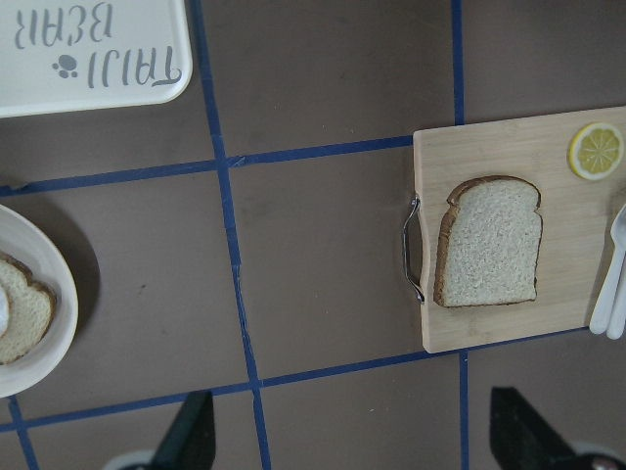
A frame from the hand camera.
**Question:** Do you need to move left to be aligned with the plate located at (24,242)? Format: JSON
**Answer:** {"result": true}

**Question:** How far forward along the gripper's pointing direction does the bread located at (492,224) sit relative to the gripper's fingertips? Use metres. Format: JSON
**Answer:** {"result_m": 0.297}

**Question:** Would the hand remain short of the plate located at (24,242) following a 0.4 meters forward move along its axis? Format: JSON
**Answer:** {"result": false}

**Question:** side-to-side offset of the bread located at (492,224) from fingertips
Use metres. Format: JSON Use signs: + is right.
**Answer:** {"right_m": 0.164}

